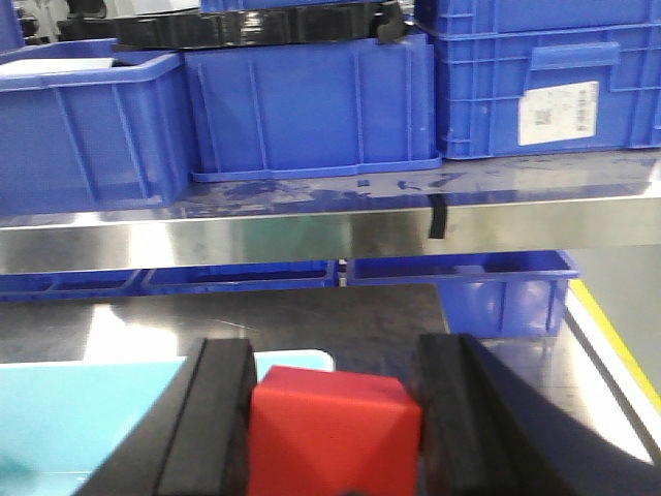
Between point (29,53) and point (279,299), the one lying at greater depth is point (29,53).
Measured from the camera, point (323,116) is 70 centimetres away.
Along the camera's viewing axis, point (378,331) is 53 centimetres out.
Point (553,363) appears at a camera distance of 109 centimetres.
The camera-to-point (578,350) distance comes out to 111 centimetres.
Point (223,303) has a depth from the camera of 60 centimetres.
